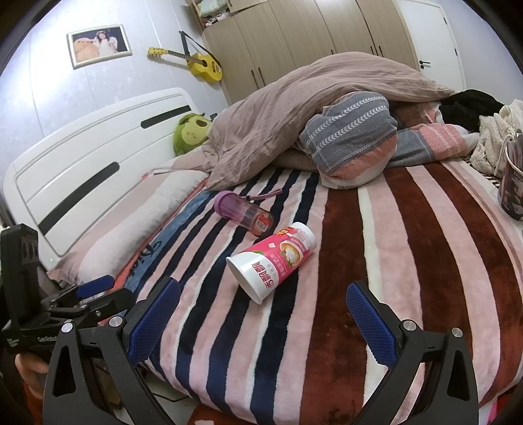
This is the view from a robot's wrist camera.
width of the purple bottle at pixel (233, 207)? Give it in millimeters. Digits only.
55
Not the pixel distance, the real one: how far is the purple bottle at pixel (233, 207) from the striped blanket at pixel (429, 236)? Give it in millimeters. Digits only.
412
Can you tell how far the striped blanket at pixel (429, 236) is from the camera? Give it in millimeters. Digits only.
241
